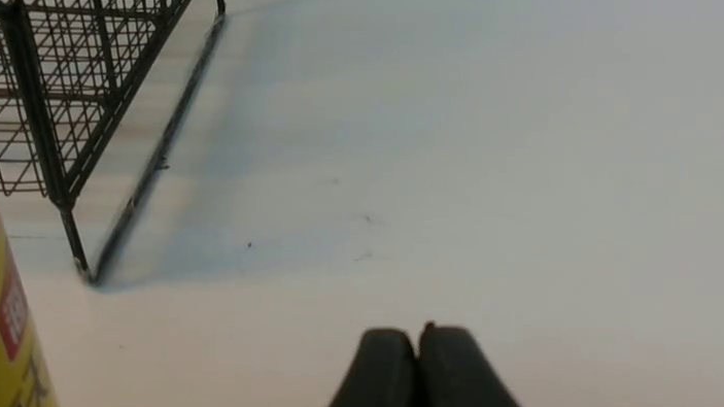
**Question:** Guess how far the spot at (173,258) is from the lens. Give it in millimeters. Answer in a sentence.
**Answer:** The estimated depth of the spot at (173,258) from the camera is 389 millimeters.

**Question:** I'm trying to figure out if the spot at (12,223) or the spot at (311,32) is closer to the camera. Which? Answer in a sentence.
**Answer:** Of the spot at (12,223) and the spot at (311,32), nearest the camera position is the spot at (12,223).

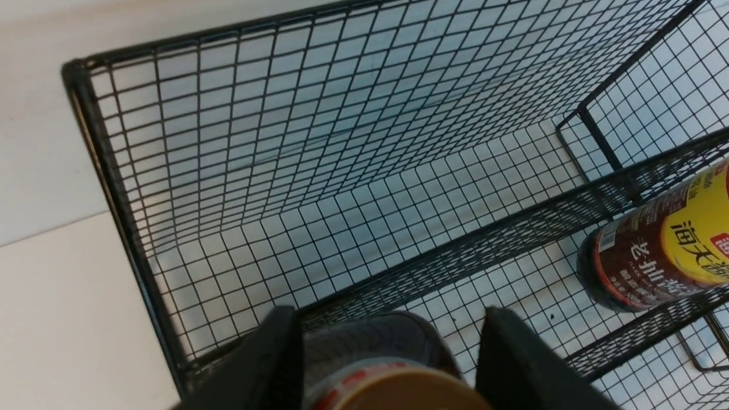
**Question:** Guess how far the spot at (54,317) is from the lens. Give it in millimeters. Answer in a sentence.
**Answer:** The estimated depth of the spot at (54,317) from the camera is 373 millimeters.

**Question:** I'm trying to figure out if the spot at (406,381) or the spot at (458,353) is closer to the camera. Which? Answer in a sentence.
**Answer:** Of the spot at (406,381) and the spot at (458,353), nearest the camera position is the spot at (406,381).

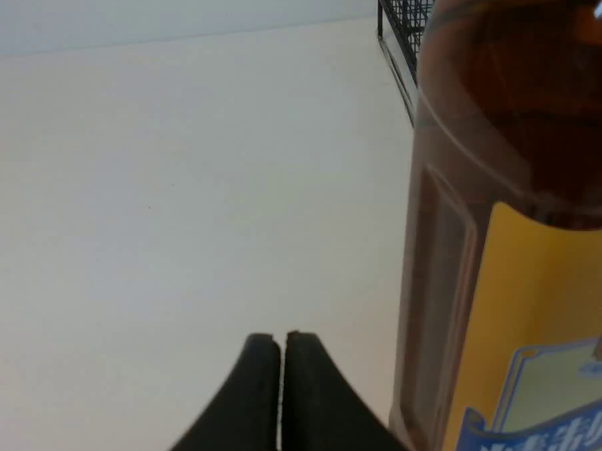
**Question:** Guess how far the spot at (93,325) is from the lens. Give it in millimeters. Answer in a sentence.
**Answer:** The estimated depth of the spot at (93,325) from the camera is 306 millimeters.

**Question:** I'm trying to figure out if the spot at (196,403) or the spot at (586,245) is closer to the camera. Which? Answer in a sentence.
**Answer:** Of the spot at (196,403) and the spot at (586,245), nearest the camera position is the spot at (586,245).

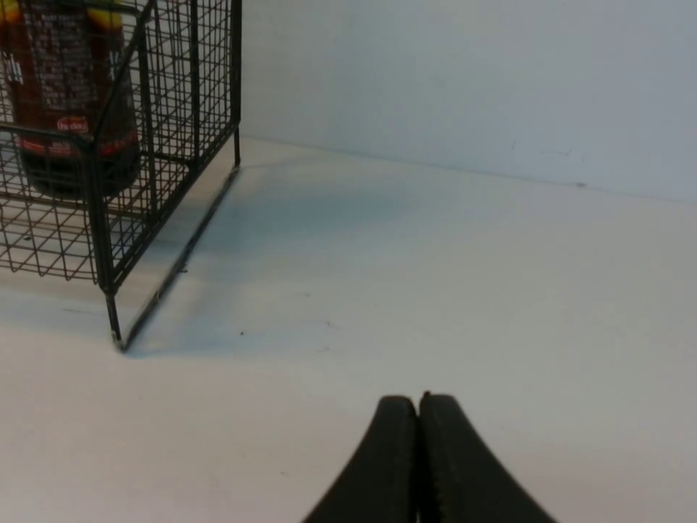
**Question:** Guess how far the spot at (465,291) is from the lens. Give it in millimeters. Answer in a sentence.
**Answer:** The estimated depth of the spot at (465,291) from the camera is 445 millimeters.

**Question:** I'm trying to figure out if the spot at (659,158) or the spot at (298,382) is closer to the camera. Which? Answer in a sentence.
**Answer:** Of the spot at (659,158) and the spot at (298,382), nearest the camera position is the spot at (298,382).

